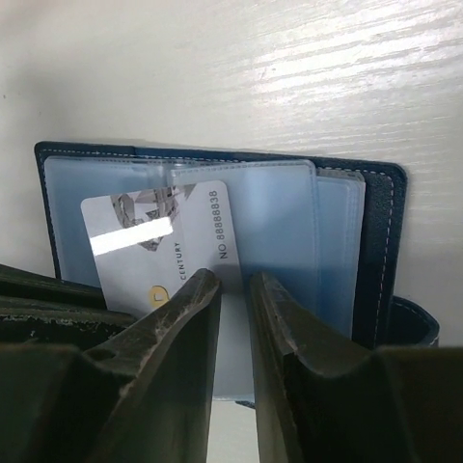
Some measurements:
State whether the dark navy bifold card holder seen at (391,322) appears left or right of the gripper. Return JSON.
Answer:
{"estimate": "right"}
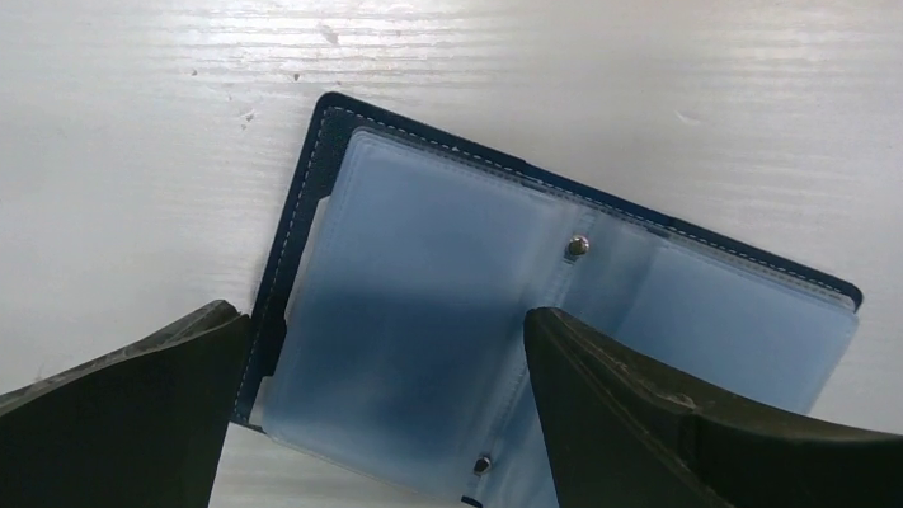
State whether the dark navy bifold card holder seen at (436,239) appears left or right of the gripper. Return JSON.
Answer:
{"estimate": "right"}
